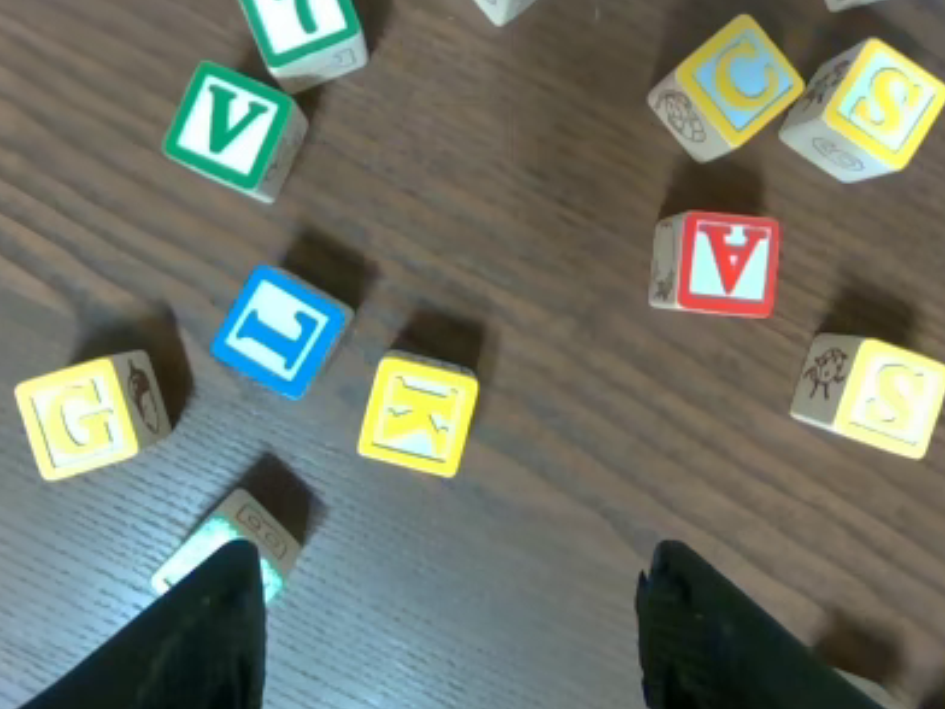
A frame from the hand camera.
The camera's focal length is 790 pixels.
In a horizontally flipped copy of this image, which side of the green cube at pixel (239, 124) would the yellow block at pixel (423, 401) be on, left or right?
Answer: Left.
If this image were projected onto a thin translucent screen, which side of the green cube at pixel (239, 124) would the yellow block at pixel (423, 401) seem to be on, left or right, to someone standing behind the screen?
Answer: Left.
